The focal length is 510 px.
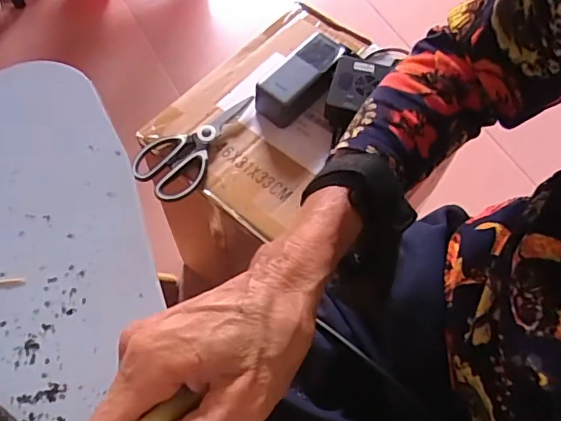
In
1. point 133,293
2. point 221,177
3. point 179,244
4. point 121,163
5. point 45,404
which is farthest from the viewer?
point 179,244

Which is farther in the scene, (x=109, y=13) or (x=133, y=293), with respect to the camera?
(x=109, y=13)

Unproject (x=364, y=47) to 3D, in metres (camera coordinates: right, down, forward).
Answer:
(0.123, -0.240, 0.752)

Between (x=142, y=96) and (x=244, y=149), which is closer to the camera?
(x=244, y=149)

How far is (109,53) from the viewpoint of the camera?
156.3cm

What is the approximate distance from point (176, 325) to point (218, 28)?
70.26 inches

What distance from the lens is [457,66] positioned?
0.32 m

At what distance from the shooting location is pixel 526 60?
0.30 metres

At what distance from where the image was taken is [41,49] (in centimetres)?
148.0

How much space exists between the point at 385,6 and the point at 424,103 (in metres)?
2.04

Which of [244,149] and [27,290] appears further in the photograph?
[244,149]

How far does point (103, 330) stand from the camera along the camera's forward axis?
0.30 metres

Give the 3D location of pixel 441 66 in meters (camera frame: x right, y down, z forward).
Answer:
(0.101, -0.091, 0.323)

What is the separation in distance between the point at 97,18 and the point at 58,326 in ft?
4.82

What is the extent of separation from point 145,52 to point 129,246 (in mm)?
1427

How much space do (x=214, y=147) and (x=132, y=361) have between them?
1.527 ft

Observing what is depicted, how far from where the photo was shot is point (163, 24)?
1633 mm

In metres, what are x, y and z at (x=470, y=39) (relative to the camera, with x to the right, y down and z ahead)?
(0.116, -0.105, 0.312)

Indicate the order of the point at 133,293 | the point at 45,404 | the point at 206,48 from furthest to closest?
the point at 206,48 > the point at 133,293 > the point at 45,404

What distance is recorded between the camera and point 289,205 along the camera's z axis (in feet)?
2.02

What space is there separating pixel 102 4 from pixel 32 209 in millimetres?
1425

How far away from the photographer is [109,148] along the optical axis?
1.151ft

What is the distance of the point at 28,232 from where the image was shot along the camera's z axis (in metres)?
0.32
